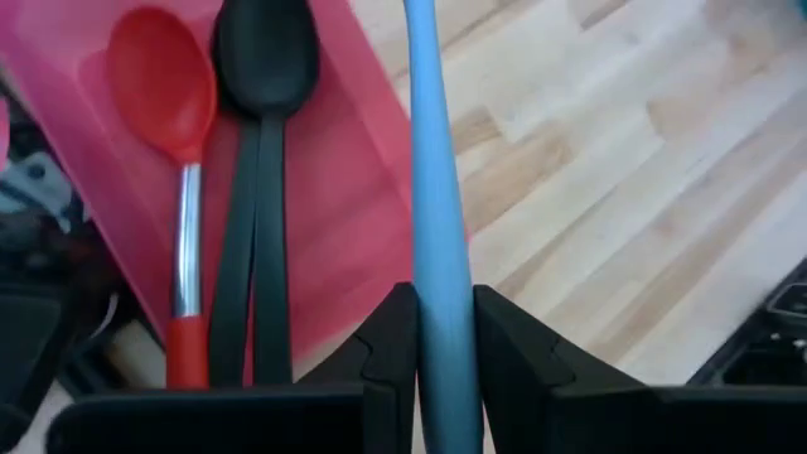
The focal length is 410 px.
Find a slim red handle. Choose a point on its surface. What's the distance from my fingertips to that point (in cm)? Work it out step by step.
Where the fingertips would meet: pixel (445, 302), depth ≈ 11.0 cm
Slim red handle: pixel (189, 327), depth ≈ 21.9 cm
Forward = object depth - fingertip depth = 21.9 - 11.0 = 10.9 cm
Right of the fingertips ≈ -12.8 cm
Down from the fingertips ≈ 3.3 cm
Straight-line distance = √(forward² + right² + down²) = √(10.9² + (-12.8)² + 3.3²) = 17.1 cm
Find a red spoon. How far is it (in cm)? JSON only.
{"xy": [158, 63], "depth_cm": 27.4}
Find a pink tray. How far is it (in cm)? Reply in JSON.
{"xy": [348, 227], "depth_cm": 31.6}
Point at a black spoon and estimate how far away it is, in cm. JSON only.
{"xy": [267, 44], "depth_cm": 27.6}
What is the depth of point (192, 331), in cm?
21.9
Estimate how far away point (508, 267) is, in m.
0.34
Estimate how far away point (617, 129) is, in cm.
37.7
